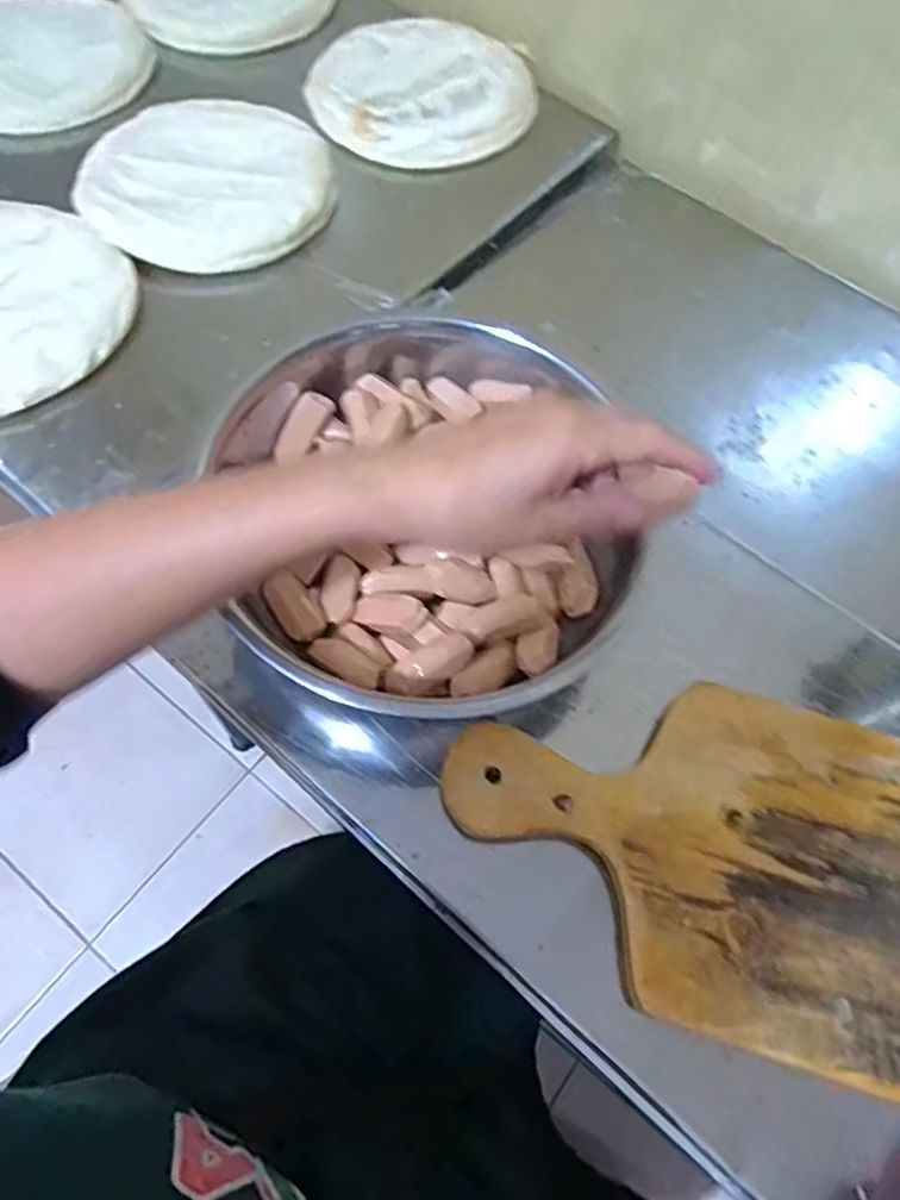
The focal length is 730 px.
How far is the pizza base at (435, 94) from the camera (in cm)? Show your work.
Endpoints: (303, 94), (537, 94)
Actual size ≈ 21.0 cm
Size in the image = 537 - 303 = 234 px
Distance from the camera = focal length * actual size / size in the image = 730 * 21.0 / 234 = 65.5 cm
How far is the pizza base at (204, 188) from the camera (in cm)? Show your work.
Endpoints: (72, 187), (338, 188)
Actual size ≈ 21.1 cm
Size in the image = sqrt((338 - 72)^2 + (188 - 187)^2) = 266 px
Distance from the camera = focal length * actual size / size in the image = 730 * 21.1 / 266 = 57.9 cm
